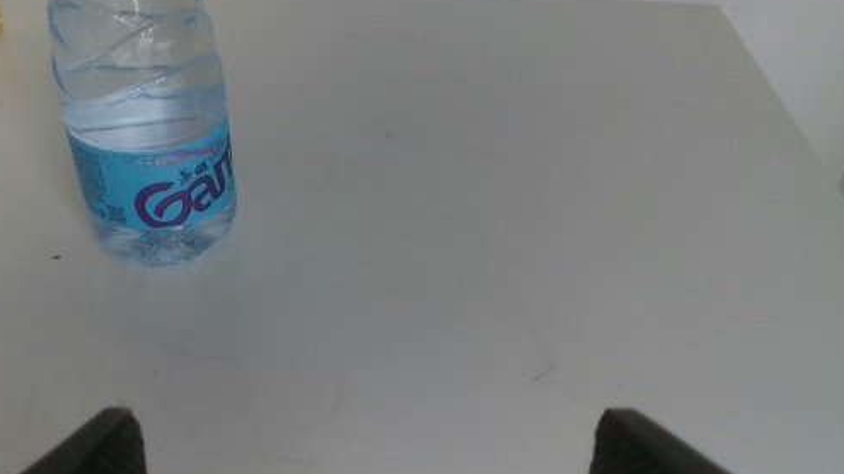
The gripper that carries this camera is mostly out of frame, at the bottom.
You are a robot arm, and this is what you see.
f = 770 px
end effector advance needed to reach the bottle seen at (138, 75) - 0.183 metres
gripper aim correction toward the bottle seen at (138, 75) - 0.077 metres left, then 0.034 metres up
